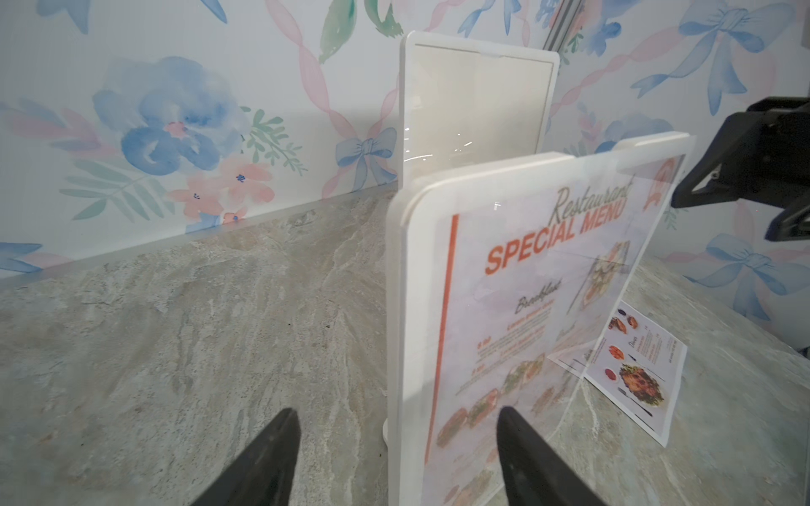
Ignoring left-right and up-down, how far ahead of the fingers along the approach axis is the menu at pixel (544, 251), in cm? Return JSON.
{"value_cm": 5.0}
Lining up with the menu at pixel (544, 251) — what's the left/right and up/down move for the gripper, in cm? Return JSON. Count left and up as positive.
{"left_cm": -6.4, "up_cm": 3.4}
